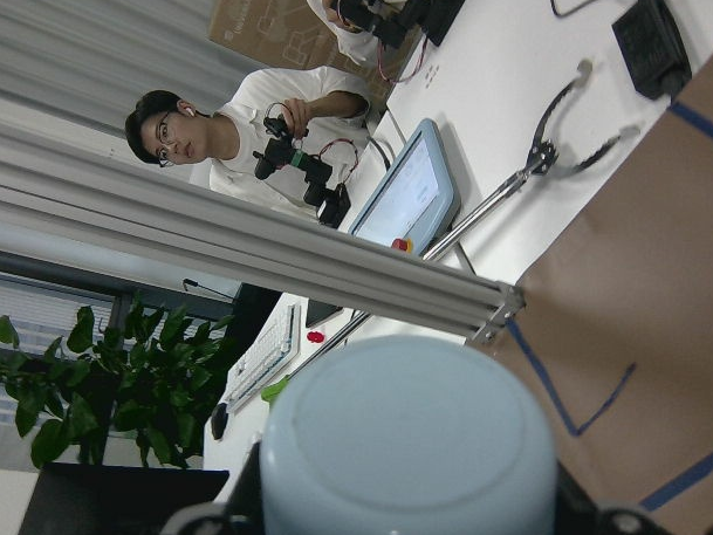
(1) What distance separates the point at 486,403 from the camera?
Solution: 11.4 cm.
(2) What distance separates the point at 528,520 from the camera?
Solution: 10.1 cm.
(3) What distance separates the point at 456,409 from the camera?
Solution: 11.3 cm.
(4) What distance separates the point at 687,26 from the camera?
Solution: 55.4 cm.
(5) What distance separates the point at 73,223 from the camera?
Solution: 39.7 cm.
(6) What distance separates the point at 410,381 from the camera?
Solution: 12.0 cm.
